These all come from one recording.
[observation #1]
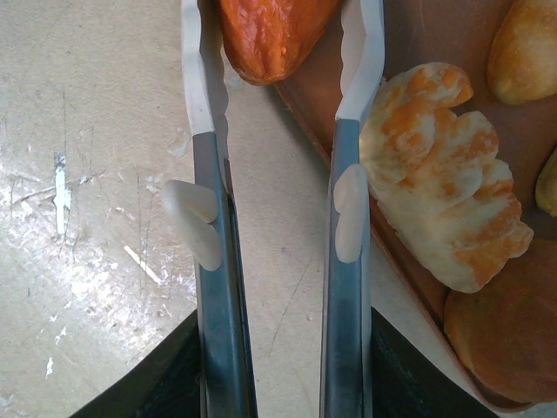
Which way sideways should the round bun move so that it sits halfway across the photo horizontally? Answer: left
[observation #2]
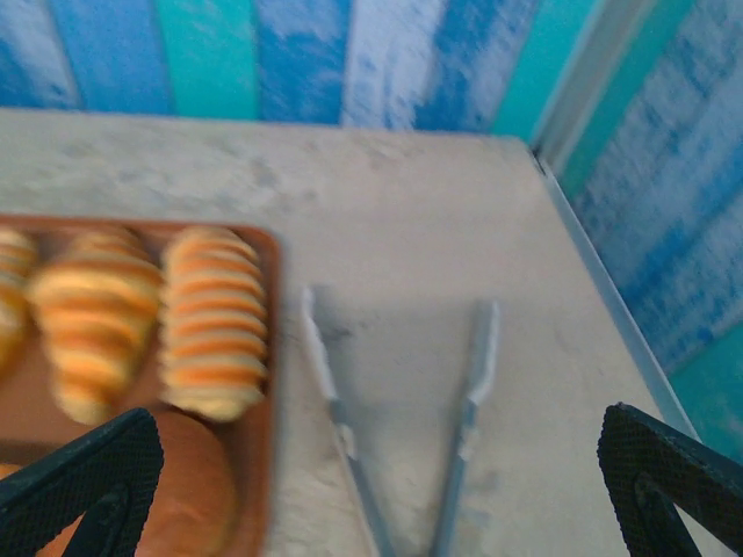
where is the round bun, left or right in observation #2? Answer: left
